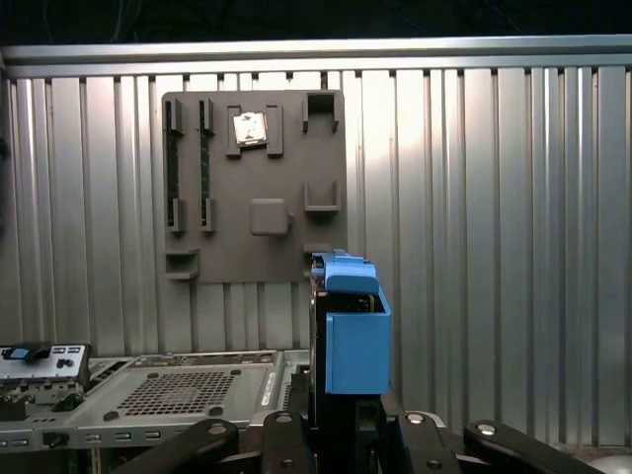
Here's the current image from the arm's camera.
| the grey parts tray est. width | 199 millimeters |
